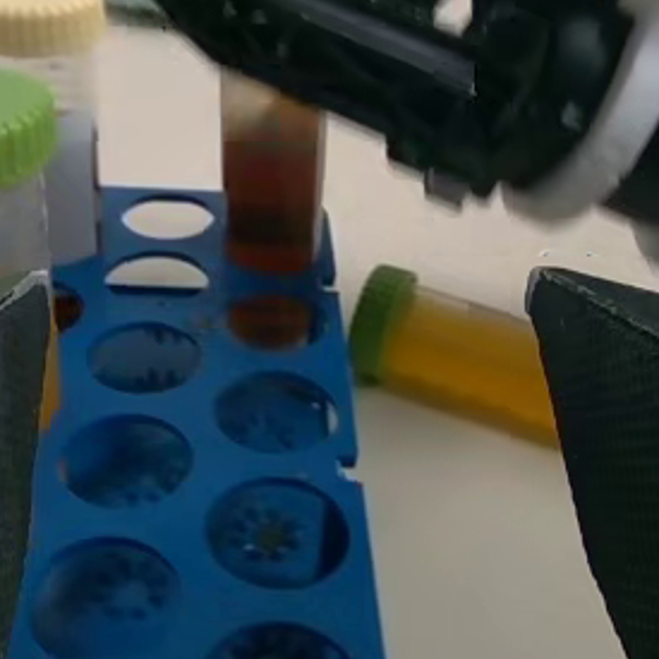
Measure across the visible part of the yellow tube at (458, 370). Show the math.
True span ≈ 3.3 cm
Endpoints: (445, 410), (481, 306)
Span in pixels = √((481 − 445)² + (410 − 306)²) = 110 px
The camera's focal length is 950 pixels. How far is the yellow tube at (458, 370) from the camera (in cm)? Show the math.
Depth = focal length × true span / span in pixels = 950 × 3.3 / 110 = 28.5 cm
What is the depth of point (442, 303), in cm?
28.8
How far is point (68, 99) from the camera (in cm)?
23.9
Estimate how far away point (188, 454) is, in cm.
20.0
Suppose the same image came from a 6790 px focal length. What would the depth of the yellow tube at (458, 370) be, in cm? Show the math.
Depth = focal length × true span / span in pixels = 6790 × 3.3 / 110 = 203.7 cm
